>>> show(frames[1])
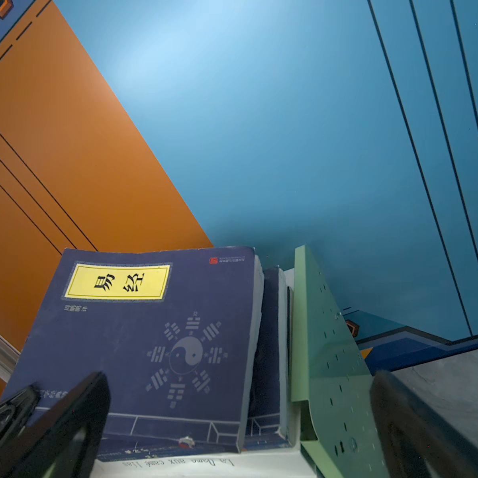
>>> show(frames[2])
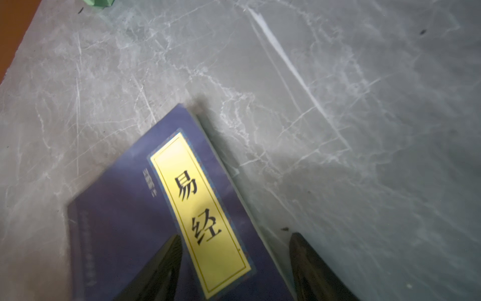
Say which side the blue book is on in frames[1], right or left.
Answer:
left
